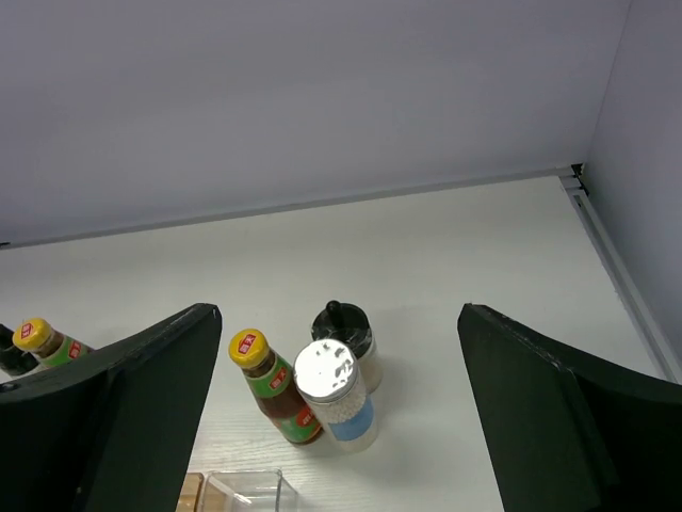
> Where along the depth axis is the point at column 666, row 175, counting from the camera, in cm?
49.1 cm.
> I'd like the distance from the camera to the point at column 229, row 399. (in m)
0.530 m.
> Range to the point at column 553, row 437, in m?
0.084 m.
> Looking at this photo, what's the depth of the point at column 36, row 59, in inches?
23.5 in.
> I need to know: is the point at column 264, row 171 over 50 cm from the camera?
Yes.
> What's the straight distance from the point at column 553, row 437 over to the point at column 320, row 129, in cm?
64.3 cm.
